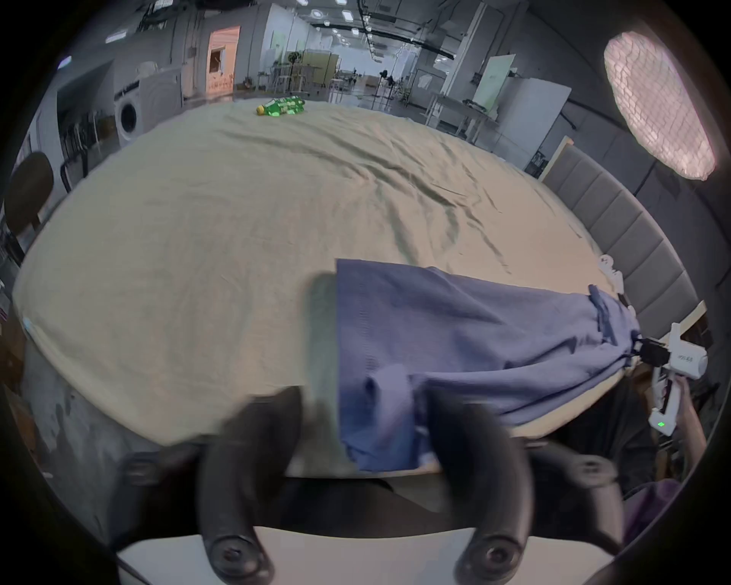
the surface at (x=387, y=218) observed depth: 0.23 meters
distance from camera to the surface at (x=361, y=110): 0.65 meters
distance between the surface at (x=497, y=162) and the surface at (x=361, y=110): 0.61 meters
